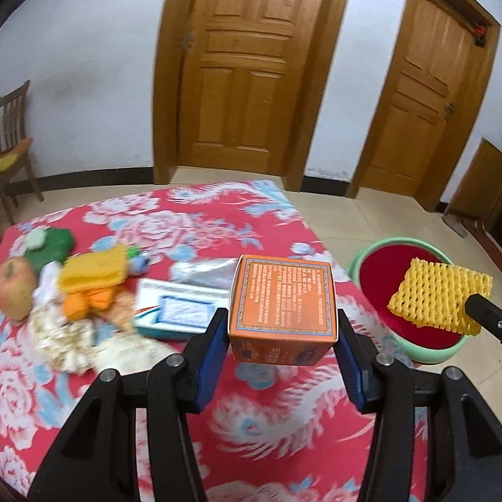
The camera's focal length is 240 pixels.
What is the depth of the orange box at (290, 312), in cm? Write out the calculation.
True span ≈ 4.8 cm
Endpoints: (229, 307), (336, 316)
Apparent span = √((336 − 229)² + (316 − 307)²) = 107 px
Distance = focal length × true span / apparent span = 240 × 4.8 / 107 = 10.8 cm
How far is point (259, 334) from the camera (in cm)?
9.5
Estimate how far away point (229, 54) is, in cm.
109.7
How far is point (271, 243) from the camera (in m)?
0.33
